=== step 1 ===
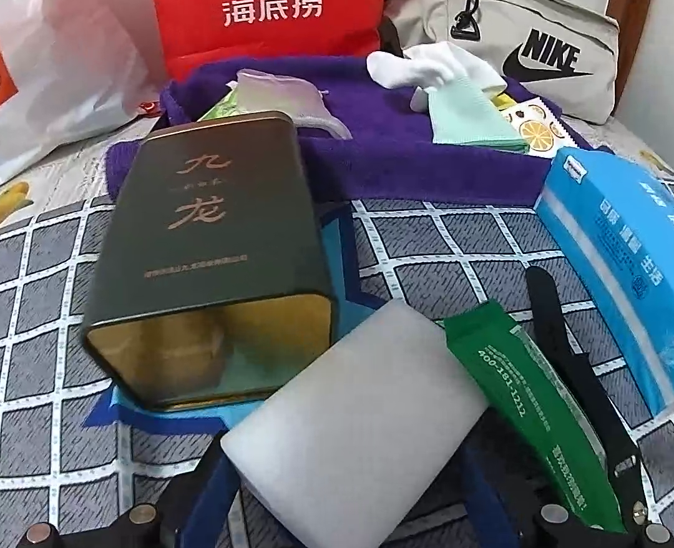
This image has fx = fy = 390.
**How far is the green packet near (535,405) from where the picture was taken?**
11.6 centimetres from the camera.

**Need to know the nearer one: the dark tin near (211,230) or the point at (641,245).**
Closer: the dark tin near (211,230)

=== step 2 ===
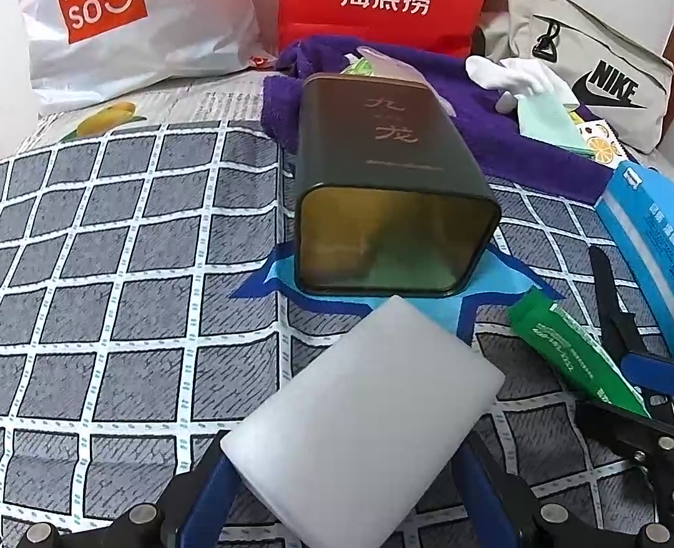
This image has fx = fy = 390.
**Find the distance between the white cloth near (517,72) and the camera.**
The camera is 28.7 centimetres from the white cloth near (517,72).

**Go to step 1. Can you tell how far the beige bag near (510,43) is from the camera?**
Around 34.6 centimetres.

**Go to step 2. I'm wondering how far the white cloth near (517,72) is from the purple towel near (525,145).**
Estimated: 10.9 centimetres.

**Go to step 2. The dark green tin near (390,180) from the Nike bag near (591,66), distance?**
roughly 45.4 centimetres

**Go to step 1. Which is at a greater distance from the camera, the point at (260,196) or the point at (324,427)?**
The point at (260,196) is the more distant one.

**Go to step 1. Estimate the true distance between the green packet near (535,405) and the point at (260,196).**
roughly 12.0 centimetres

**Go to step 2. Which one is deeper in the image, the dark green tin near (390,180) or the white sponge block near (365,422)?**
Farther: the dark green tin

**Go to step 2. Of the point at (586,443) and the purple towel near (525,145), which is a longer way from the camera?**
The purple towel near (525,145) is farther.

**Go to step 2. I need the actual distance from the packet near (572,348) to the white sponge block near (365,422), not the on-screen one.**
~10.7 centimetres

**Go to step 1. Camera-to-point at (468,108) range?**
Depth: 25.2 centimetres.

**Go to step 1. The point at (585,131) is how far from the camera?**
37.3 centimetres or so.

